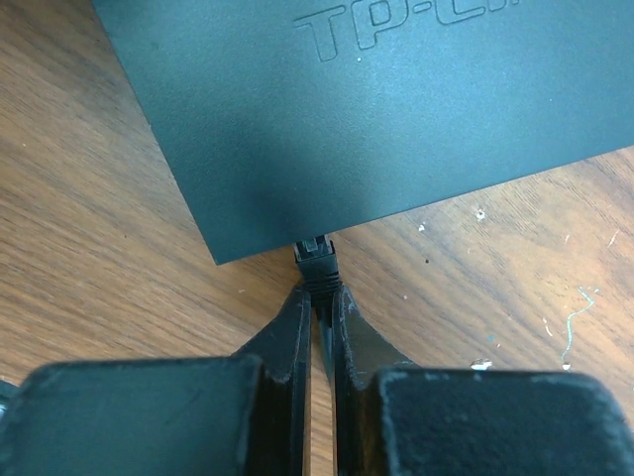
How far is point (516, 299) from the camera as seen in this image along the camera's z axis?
0.16m

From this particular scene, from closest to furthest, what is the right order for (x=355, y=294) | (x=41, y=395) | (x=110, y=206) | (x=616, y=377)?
(x=41, y=395) < (x=110, y=206) < (x=355, y=294) < (x=616, y=377)

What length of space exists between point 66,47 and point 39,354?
0.387ft

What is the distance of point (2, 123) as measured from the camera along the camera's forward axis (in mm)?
117

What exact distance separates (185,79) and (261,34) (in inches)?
0.83

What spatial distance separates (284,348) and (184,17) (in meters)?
0.08

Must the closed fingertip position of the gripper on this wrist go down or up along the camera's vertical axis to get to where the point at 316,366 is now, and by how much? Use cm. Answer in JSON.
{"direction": "down", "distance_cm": 3.5}

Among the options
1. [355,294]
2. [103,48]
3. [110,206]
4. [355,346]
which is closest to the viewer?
[355,346]

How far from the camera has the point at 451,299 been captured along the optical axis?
0.16 m

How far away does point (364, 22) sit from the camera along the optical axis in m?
0.09

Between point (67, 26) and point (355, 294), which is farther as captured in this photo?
point (355, 294)

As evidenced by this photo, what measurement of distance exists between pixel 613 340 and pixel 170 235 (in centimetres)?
19.8

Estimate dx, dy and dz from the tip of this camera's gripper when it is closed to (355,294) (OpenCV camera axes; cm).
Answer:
(1.3, 0.2, 0.5)

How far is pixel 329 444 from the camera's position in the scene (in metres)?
0.19

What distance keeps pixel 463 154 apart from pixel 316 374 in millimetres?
112

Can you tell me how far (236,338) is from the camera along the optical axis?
159 millimetres

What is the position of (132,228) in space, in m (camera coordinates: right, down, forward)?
(-0.067, -0.005, 0.135)

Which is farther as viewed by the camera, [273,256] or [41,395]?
[273,256]

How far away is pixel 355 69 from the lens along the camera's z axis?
95mm

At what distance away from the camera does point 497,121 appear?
10.4 cm

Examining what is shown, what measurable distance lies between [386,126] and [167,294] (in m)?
0.10

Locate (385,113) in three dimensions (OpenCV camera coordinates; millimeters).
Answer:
(16, -34, 100)

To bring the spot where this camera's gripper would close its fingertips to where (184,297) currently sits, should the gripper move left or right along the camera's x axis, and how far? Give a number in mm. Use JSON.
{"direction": "left", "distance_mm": 52}

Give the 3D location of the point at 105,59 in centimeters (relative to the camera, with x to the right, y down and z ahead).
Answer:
(-6.4, -5.3, 11.1)

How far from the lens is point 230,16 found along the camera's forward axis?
0.288 feet

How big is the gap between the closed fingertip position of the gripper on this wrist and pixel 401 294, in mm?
33

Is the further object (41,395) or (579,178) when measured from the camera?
(579,178)
